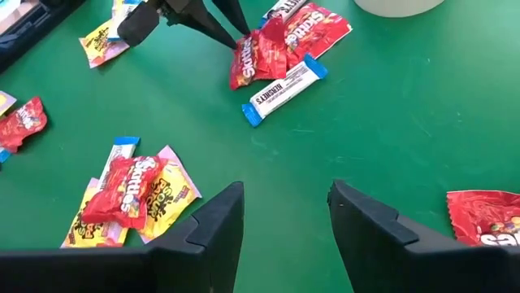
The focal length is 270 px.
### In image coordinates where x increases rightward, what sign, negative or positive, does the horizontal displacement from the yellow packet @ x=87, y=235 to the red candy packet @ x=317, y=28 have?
Positive

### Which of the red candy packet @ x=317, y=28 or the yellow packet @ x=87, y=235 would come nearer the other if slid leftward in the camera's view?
The red candy packet

